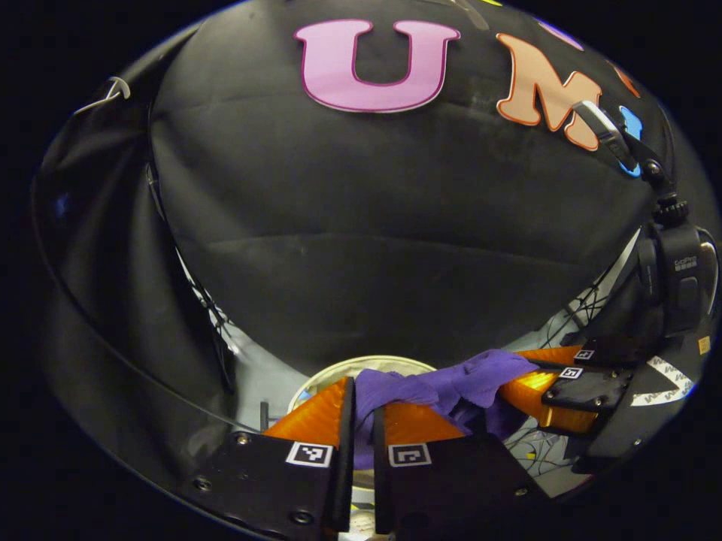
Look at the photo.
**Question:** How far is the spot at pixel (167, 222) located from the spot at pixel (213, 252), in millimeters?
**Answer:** 165 millimeters

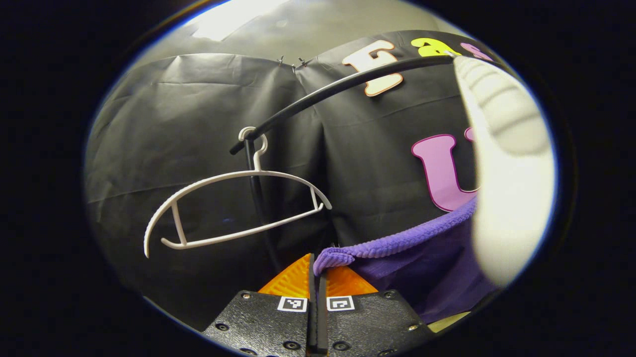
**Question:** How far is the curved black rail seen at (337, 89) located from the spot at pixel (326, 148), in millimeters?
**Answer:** 428 millimeters

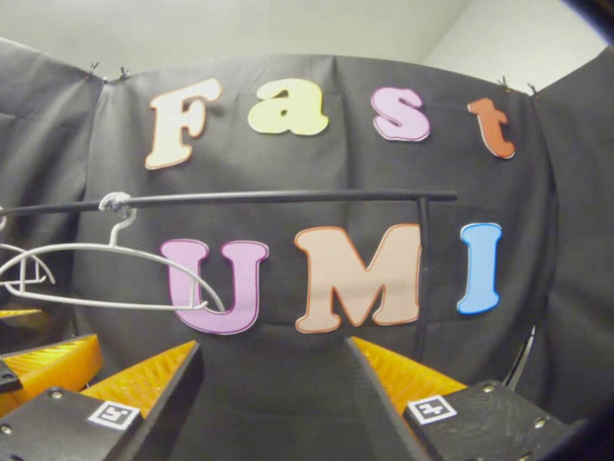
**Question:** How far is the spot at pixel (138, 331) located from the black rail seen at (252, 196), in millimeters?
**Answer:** 651 millimeters

